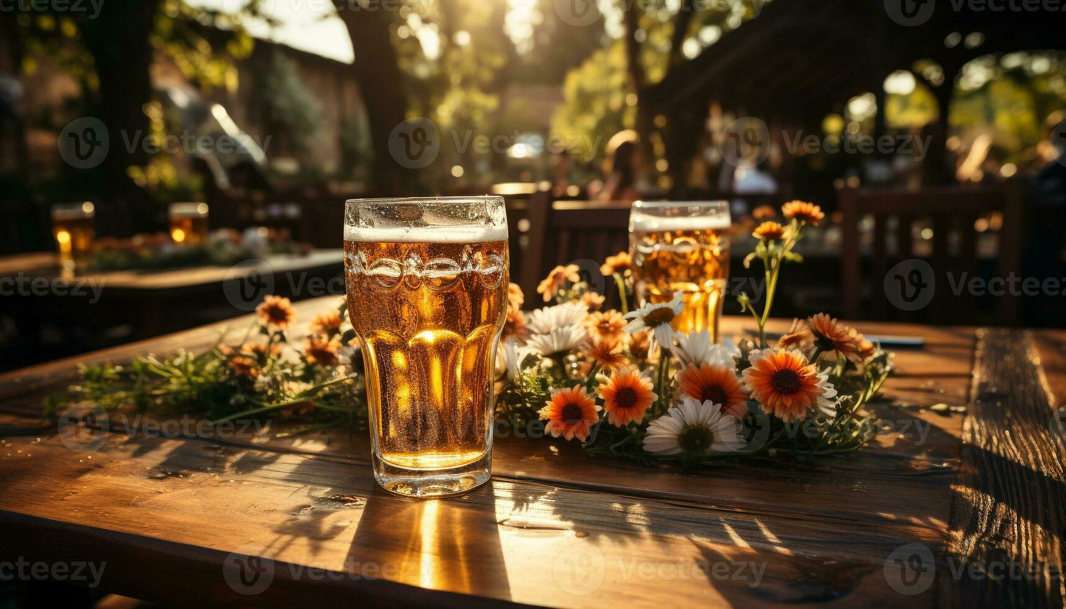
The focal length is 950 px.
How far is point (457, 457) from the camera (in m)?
0.47
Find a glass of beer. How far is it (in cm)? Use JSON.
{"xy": [427, 333], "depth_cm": 48.3}
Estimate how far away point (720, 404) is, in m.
0.47
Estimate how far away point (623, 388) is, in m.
0.48
